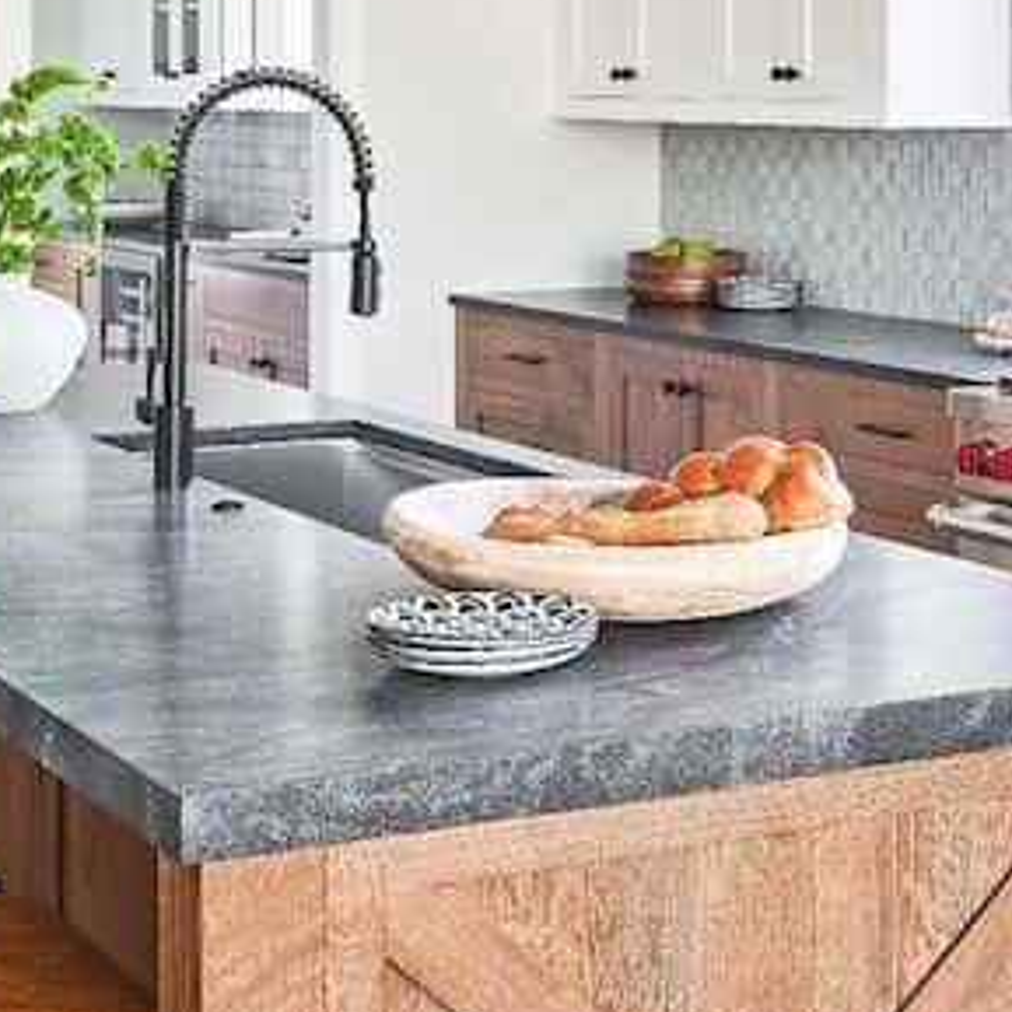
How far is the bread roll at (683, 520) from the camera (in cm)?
257.2
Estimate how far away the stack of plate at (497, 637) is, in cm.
239.5
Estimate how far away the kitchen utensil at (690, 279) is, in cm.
690.6
